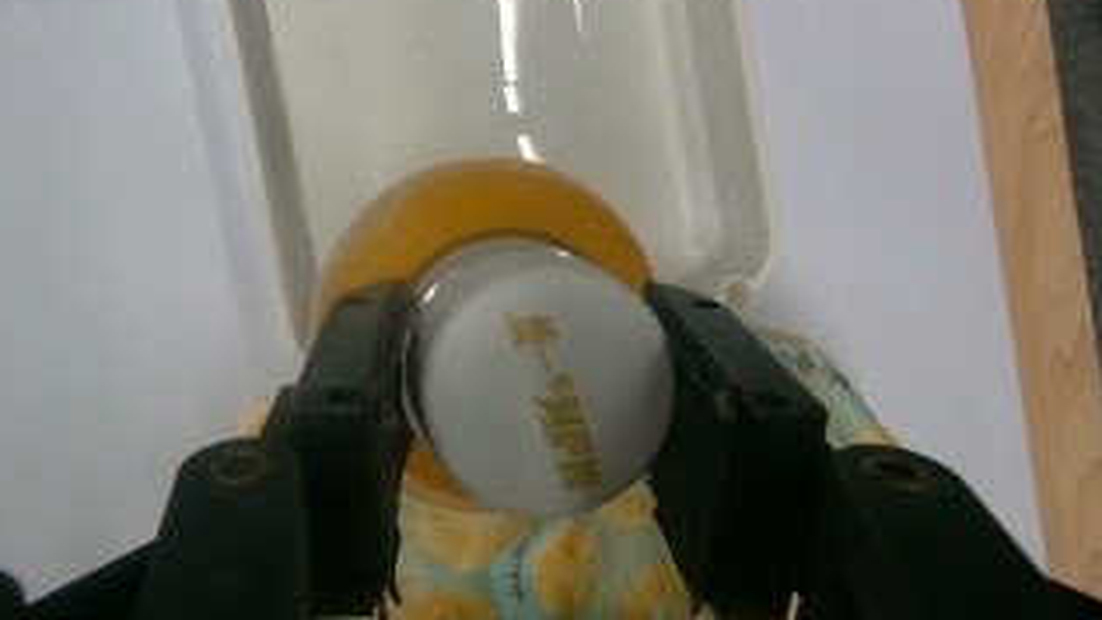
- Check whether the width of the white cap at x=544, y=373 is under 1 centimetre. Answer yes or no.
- no
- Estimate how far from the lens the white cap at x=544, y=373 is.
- around 9.0 centimetres
